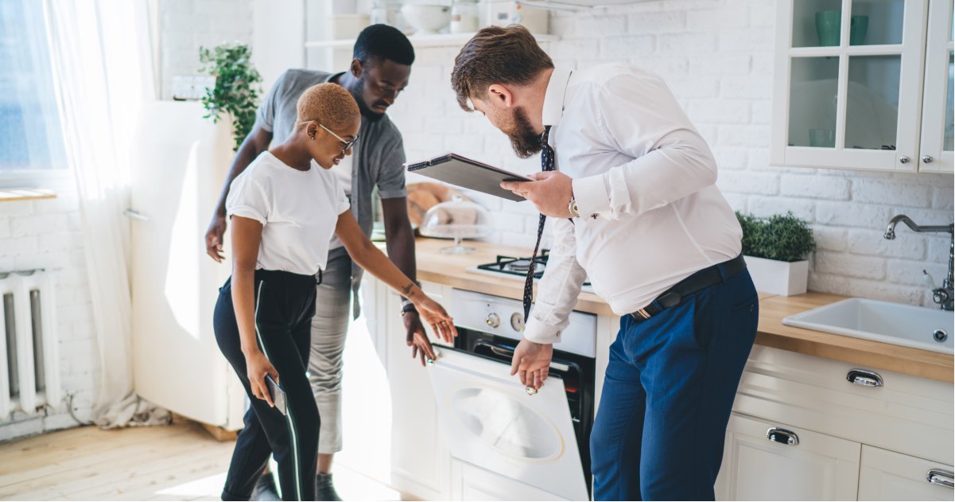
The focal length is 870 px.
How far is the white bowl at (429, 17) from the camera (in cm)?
326.4
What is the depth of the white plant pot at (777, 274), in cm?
253.7
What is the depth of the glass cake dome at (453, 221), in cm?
336.3
